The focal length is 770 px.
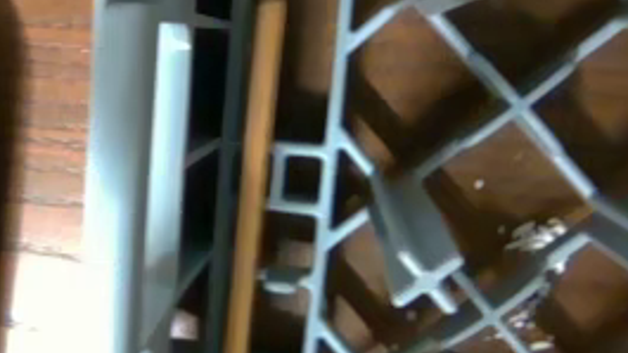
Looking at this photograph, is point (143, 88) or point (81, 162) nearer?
point (143, 88)

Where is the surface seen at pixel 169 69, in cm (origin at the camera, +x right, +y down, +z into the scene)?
(-2.9, -2.1, 15.1)

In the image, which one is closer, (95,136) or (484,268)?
(95,136)

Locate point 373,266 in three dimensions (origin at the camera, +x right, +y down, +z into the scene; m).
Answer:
(0.016, 0.025, 0.231)

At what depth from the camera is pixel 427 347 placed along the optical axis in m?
0.218

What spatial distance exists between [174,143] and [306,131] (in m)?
0.071

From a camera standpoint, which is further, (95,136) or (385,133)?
(385,133)

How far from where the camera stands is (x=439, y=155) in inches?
8.38

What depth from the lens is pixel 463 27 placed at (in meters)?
0.220

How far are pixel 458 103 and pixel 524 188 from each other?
0.029 metres

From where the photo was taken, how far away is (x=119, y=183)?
5.18 inches

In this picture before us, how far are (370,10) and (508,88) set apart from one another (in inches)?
1.58

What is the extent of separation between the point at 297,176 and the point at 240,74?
3.2 centimetres

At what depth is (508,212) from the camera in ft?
0.752

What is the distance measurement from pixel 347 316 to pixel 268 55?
8.0cm

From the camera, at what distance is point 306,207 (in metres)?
0.214

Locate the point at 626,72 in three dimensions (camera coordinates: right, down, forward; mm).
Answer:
(78, -27, 221)

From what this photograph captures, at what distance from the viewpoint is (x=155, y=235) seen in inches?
5.95

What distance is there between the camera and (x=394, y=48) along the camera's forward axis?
0.725ft

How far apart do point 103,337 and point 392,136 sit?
0.116m

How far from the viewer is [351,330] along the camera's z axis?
23.4 centimetres
